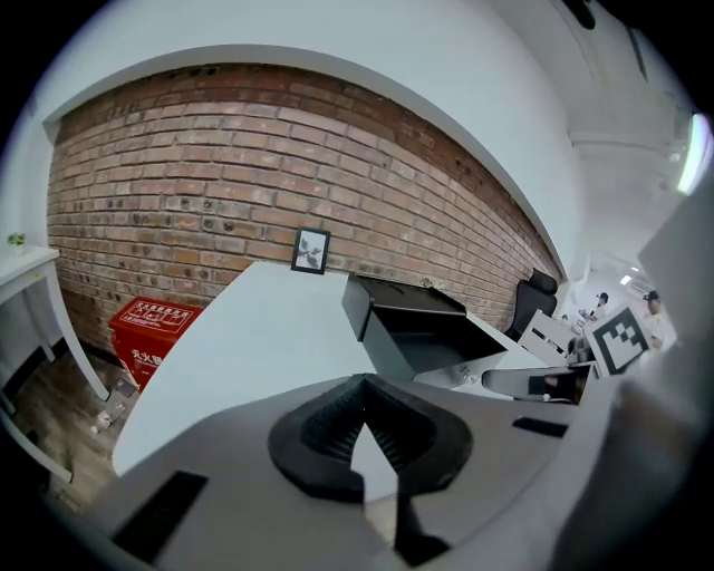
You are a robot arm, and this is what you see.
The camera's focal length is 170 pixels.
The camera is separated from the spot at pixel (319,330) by 26.8 cm.
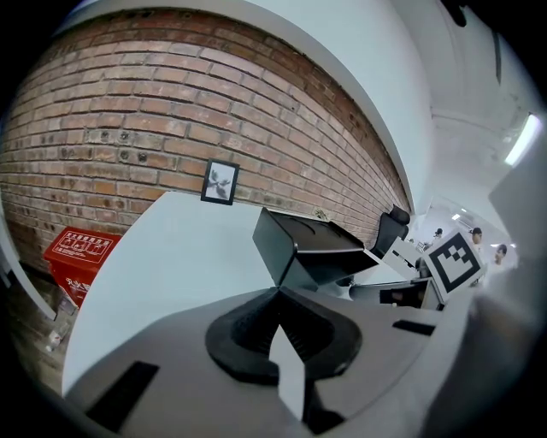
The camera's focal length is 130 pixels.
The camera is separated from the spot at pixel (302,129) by 47.6 cm.
